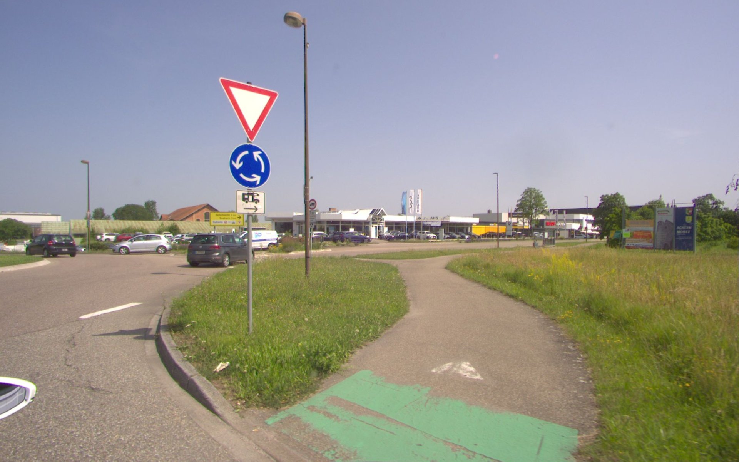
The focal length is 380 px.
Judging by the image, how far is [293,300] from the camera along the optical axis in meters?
7.97

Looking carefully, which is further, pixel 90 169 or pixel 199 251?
pixel 90 169

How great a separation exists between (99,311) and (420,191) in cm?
5445

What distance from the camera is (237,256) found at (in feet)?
61.5

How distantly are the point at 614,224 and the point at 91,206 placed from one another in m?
54.3

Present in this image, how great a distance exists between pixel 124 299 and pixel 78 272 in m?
6.60

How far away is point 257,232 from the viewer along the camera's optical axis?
35163 millimetres

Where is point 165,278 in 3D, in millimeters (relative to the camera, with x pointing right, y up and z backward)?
(-6619, -1258, -12252)

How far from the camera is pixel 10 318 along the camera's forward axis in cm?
647

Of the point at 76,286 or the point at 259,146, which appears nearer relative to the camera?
the point at 259,146

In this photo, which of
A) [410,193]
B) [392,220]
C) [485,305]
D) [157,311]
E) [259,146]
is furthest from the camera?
[392,220]

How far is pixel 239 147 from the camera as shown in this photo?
4.98 m

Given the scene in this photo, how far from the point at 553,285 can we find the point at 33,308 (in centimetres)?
1155

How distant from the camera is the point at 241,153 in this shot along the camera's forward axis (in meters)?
5.01

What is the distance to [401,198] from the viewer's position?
61055mm

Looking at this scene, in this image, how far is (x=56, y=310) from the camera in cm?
723

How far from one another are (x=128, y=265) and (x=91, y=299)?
929 centimetres

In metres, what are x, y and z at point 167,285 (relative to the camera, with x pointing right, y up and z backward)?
(-5.83, -1.31, -10.88)

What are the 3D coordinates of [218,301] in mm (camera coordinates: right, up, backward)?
(-3033, -1224, -7572)

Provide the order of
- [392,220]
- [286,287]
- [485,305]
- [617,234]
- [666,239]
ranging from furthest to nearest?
[392,220] → [617,234] → [666,239] → [286,287] → [485,305]

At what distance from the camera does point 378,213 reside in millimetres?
73116

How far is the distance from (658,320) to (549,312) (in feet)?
6.51

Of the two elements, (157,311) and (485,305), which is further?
(485,305)
